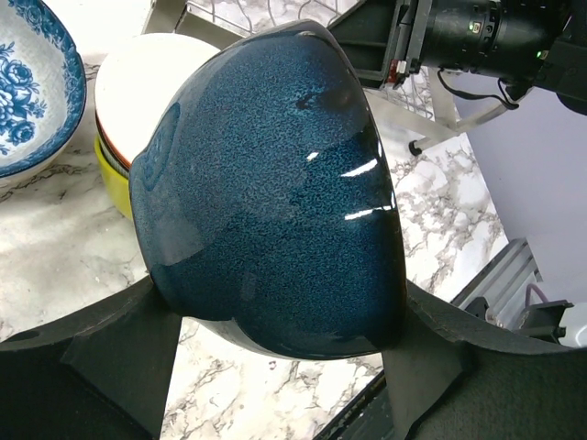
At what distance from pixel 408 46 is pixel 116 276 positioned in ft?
0.95

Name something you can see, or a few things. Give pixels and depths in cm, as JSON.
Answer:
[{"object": "dark blue bowl", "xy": [275, 183], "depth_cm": 8.5}, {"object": "yellow bowl", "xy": [110, 180], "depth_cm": 22.8}, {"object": "white bowl", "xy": [138, 87], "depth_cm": 23.8}, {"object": "blue-and-white bowl", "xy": [27, 82], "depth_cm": 22.6}]

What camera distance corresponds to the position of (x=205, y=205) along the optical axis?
0.298 ft

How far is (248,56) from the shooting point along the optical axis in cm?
9.6

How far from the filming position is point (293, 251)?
86 mm

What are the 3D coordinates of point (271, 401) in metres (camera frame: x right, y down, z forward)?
(-0.023, 0.162, 0.327)

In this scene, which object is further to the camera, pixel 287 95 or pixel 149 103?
pixel 149 103

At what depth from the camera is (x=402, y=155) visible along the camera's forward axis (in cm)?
51.7

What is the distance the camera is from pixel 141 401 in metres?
0.10

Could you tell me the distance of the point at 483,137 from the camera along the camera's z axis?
650 millimetres

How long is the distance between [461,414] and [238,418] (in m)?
0.28

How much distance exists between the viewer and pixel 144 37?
232 millimetres

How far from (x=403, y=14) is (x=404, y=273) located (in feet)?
0.86

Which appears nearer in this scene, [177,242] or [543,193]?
[177,242]

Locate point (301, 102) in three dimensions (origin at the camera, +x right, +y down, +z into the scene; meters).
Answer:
(0.001, -0.029, 0.085)

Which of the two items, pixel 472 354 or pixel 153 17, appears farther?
pixel 153 17

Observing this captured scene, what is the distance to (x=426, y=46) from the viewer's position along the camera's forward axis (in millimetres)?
288

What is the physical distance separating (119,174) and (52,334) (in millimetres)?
164
